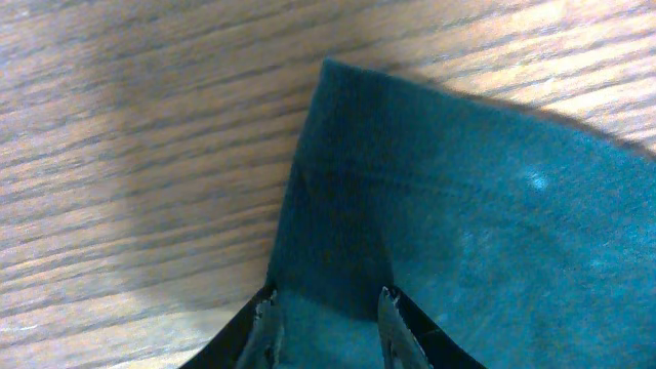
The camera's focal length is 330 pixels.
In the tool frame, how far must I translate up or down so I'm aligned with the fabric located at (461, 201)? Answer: 2.9 centimetres up
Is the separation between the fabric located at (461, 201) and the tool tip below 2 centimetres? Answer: No
